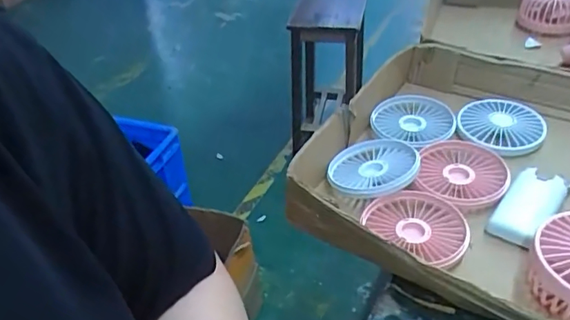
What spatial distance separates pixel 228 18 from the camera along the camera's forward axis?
2.081 metres

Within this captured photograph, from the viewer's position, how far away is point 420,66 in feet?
1.950

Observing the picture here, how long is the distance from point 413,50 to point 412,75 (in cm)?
5.3

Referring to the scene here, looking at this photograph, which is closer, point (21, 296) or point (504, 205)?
point (21, 296)

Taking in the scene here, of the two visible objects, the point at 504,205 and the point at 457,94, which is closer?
the point at 504,205

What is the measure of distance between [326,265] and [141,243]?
102.1cm

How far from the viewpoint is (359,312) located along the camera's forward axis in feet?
3.963

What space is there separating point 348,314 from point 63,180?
1.084 meters

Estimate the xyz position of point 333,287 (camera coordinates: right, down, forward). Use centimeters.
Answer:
(11.9, 31.2, 123.3)

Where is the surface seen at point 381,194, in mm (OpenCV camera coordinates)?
(87, 31, 452)

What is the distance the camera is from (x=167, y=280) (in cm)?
30.8

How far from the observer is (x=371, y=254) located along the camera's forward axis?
1.328 ft

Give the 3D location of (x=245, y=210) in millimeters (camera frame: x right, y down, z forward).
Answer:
(-115, 147, 1468)

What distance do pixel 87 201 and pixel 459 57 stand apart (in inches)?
18.62

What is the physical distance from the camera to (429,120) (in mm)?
535

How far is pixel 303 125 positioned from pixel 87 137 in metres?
1.232

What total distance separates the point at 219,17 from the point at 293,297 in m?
1.332

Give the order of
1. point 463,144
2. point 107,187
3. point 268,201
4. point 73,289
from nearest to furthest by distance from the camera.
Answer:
1. point 73,289
2. point 107,187
3. point 463,144
4. point 268,201

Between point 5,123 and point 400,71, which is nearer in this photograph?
point 5,123

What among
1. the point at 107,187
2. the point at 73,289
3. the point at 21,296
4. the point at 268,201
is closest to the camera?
the point at 21,296

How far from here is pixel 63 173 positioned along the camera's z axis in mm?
226

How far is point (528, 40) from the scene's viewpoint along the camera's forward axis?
0.713 m

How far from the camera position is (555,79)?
1.814ft
